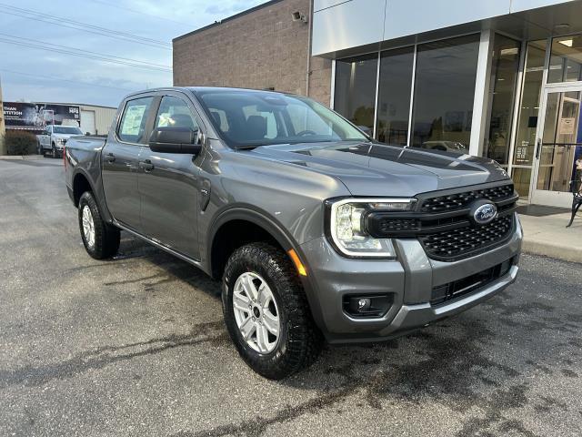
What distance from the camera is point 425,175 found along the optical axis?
8.62ft

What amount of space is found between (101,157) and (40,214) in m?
4.56

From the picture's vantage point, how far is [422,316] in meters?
2.45

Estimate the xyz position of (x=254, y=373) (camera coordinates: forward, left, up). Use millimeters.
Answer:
(2988, 235, -987)

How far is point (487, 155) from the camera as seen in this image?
32.4 ft

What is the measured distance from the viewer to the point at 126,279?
4867mm

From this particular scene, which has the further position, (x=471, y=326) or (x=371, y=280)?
(x=471, y=326)

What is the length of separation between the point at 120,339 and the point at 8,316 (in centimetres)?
116

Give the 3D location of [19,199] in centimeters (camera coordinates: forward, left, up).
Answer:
(1048, 606, 42)

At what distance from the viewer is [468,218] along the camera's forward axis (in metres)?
2.68

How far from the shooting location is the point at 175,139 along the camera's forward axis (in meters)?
3.28

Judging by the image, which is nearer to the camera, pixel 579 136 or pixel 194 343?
pixel 194 343

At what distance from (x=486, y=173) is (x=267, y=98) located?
6.62 ft

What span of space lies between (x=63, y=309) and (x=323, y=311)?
2.68 metres

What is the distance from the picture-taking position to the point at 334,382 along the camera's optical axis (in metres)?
2.91

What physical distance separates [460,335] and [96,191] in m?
3.97

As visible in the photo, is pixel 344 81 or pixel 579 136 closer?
pixel 579 136

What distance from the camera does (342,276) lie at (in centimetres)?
237

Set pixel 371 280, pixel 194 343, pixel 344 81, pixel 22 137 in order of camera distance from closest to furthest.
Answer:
pixel 371 280 < pixel 194 343 < pixel 344 81 < pixel 22 137

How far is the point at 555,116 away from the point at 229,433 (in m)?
9.70

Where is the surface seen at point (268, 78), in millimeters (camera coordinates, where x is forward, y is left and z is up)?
(15094, 717, 4490)

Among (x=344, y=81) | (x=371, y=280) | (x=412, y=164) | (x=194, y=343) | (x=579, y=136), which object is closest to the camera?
(x=371, y=280)

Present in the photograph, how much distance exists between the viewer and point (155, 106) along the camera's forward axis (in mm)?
4328
